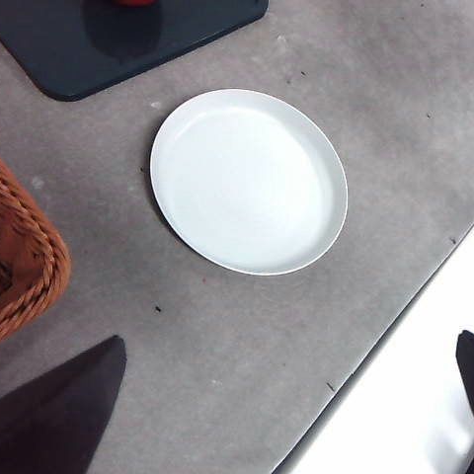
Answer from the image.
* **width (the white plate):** 188 mm
